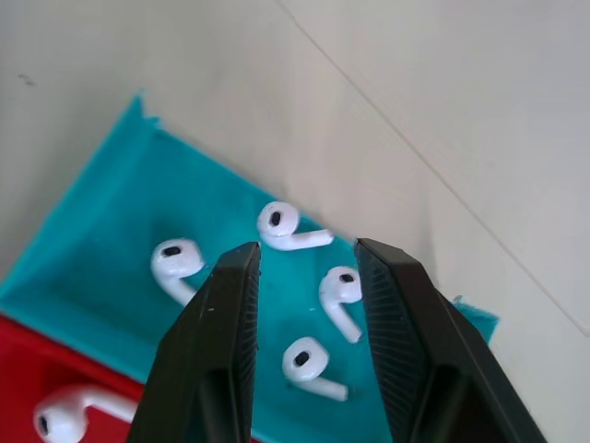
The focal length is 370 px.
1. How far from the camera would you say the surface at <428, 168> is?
177 millimeters
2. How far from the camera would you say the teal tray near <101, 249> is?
131 millimeters
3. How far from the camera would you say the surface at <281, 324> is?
149 millimeters
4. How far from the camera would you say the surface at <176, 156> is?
143 millimeters
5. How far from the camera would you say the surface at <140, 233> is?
137 millimeters
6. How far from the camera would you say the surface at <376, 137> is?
171 millimeters
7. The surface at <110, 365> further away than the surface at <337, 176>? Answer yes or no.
No
